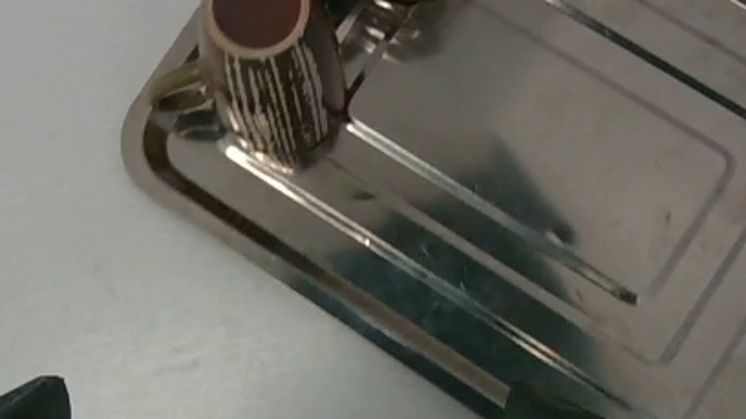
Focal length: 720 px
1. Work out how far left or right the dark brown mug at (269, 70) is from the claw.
left 0.9 cm
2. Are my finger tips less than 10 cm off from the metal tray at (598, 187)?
no
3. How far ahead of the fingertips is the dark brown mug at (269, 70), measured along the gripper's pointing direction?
16.9 cm
